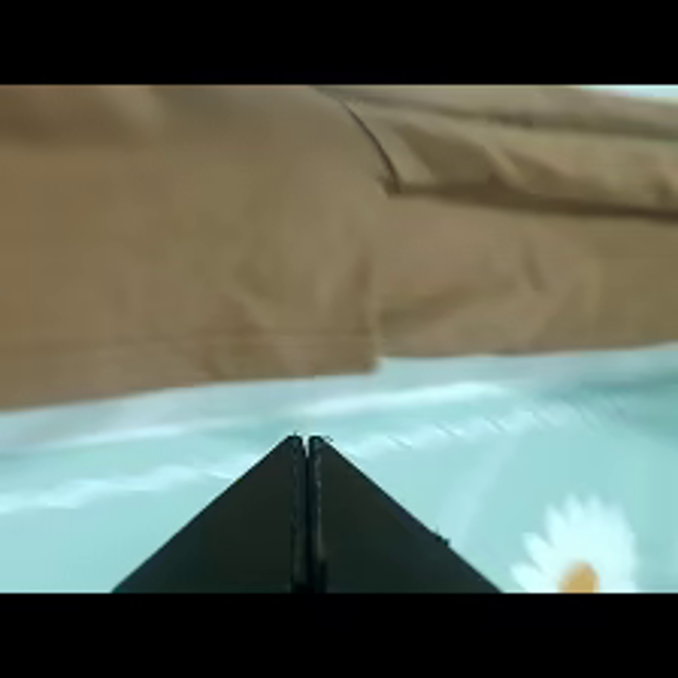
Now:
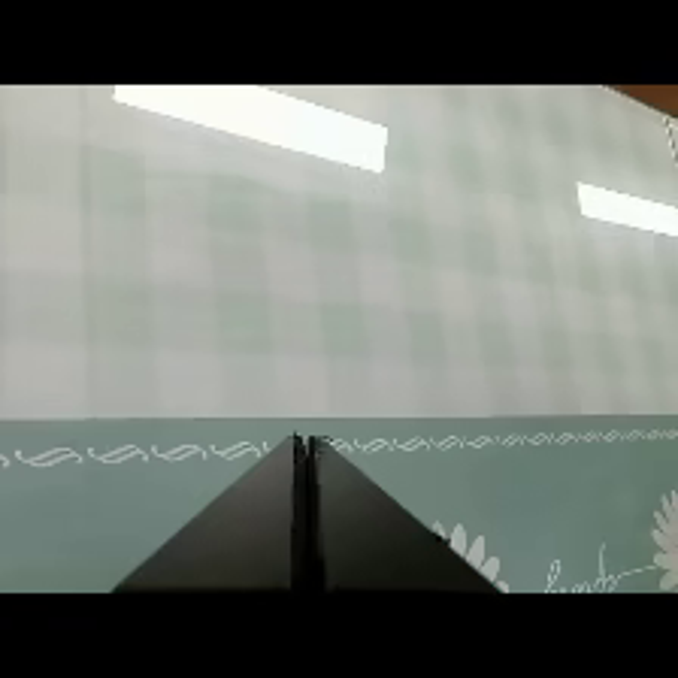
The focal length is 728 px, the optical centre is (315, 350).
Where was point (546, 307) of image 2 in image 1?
out of view
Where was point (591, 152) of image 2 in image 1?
out of view
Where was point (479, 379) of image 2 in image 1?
[635, 335]
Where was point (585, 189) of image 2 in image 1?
out of view
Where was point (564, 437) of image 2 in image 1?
out of view
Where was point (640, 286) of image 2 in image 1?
out of view
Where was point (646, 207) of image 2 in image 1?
out of view
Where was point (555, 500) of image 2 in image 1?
out of view
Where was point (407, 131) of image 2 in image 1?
out of view
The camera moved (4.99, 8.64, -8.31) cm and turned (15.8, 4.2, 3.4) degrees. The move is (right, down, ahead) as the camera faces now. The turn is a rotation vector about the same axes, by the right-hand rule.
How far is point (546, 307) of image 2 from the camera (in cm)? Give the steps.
Match in image 1: out of view, so can't triangulate
Depth by eye ≈ 62.7 cm
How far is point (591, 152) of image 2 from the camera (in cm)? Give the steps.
Match in image 1: out of view, so can't triangulate
Depth by eye ≈ 74.2 cm
